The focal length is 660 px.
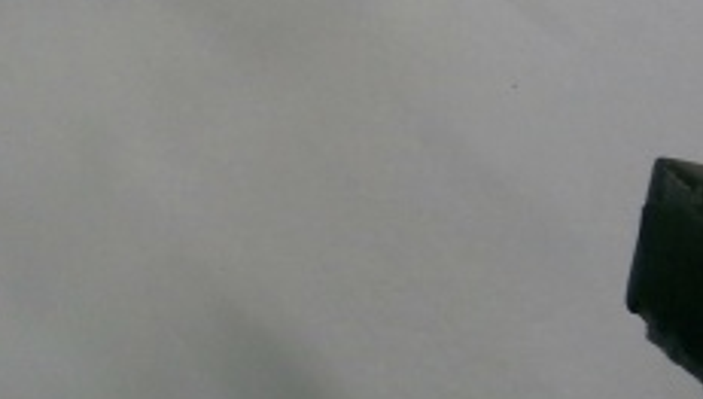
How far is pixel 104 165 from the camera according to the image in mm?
174

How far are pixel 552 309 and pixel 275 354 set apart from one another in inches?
3.01

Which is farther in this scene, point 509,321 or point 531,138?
point 531,138

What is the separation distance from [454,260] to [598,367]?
0.143 ft

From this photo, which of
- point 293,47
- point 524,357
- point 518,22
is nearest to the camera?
point 524,357

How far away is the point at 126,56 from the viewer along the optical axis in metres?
0.192

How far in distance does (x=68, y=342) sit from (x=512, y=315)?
4.49 inches

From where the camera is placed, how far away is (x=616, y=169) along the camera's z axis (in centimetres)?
21.8

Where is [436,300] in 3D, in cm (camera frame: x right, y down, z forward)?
(2.1, 2.6, 18.3)

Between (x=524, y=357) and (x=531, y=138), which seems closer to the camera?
(x=524, y=357)

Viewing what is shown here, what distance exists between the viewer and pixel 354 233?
185 millimetres

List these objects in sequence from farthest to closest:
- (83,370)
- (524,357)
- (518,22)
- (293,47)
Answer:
(518,22)
(293,47)
(524,357)
(83,370)

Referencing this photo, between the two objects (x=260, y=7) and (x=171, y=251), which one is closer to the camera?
(x=171, y=251)

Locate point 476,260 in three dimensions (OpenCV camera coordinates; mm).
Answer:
(33, 16, 191)

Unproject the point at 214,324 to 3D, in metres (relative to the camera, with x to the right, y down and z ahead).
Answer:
(-0.034, 0.031, 0.164)

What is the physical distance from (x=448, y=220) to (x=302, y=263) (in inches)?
1.76

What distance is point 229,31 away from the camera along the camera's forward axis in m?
0.206

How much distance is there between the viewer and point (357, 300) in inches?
6.96

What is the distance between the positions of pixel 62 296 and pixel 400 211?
0.094 meters

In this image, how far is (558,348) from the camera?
18.6cm

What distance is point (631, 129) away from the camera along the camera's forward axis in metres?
0.227

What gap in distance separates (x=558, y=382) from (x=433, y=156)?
0.068 meters

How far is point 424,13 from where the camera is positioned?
230mm
